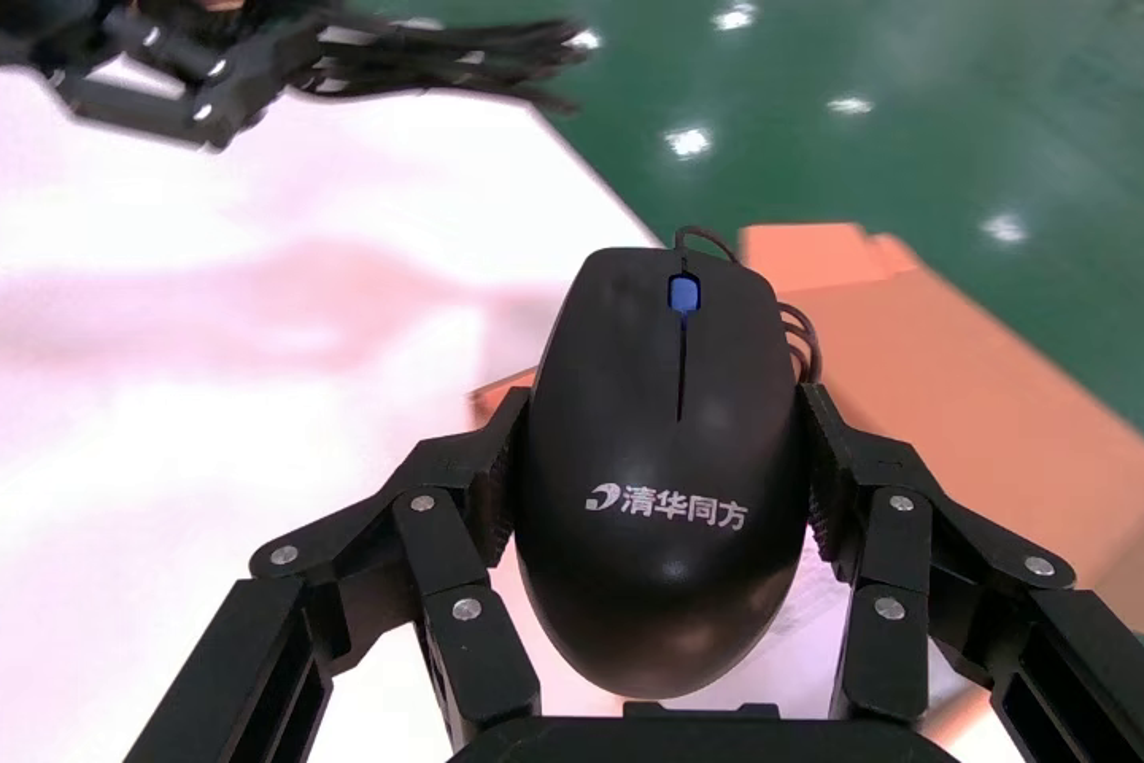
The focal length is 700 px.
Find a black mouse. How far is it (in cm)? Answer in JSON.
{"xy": [664, 484], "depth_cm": 12.2}
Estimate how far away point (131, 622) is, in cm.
29.3
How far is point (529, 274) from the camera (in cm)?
48.3
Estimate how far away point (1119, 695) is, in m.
0.080
